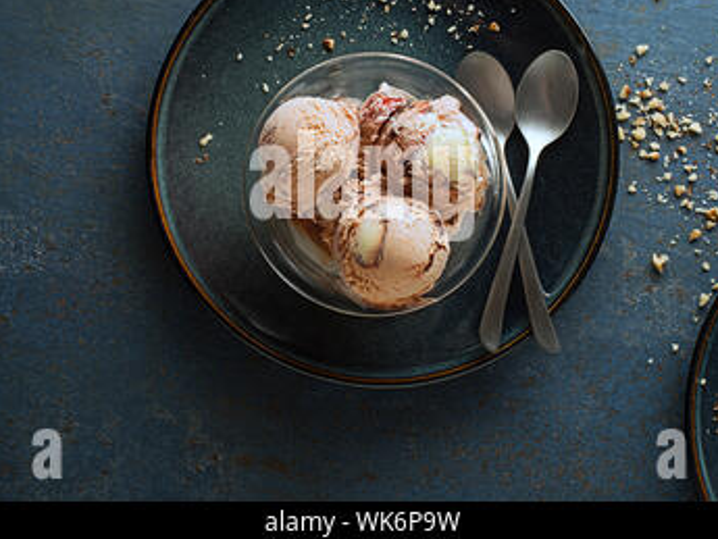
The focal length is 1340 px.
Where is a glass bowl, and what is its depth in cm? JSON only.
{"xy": [317, 257], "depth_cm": 59.0}
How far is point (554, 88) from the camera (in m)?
0.615
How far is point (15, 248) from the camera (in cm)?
63.3
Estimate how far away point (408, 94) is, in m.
0.603
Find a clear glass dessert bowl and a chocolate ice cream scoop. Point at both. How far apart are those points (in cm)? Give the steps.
Clear glass dessert bowl: at (367, 198), depth ≈ 56.0 cm
Chocolate ice cream scoop: at (311, 152), depth ≈ 55.8 cm
Offset in the image plane ≈ 3.0 cm
Depth offset = 56.0 − 55.8 = 0.2 cm
Distance = √(offset in the image plane² + depth offset²) = √(3.0² + 0.2²) = 3.0 cm
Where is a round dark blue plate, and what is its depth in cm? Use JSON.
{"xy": [356, 19], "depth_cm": 62.4}
